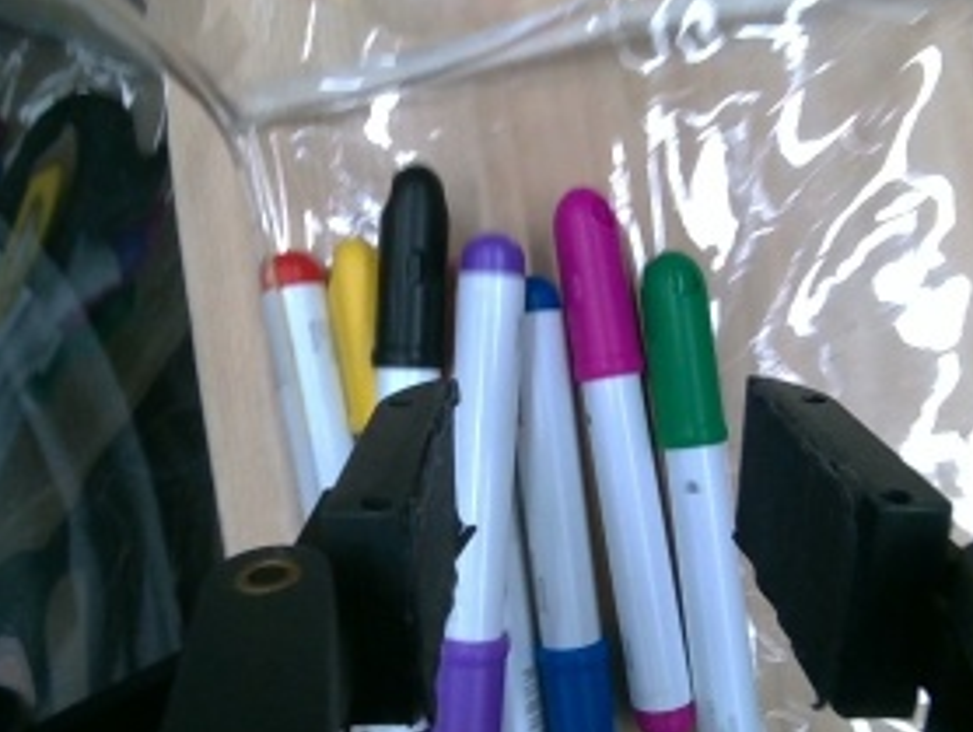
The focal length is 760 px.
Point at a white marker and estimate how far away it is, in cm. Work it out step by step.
Pixel: (593, 278)
Edge pixels: (597, 470), (652, 461)
Apparent size = √((652 - 597)² + (470 - 461)²) = 56 px
True size ≈ 1.3 cm
Depth = focal length · true size / apparent size = 760 · 1.3 / 56 = 17.6 cm
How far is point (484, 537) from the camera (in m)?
0.17
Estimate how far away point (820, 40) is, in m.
0.20
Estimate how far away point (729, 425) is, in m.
0.20
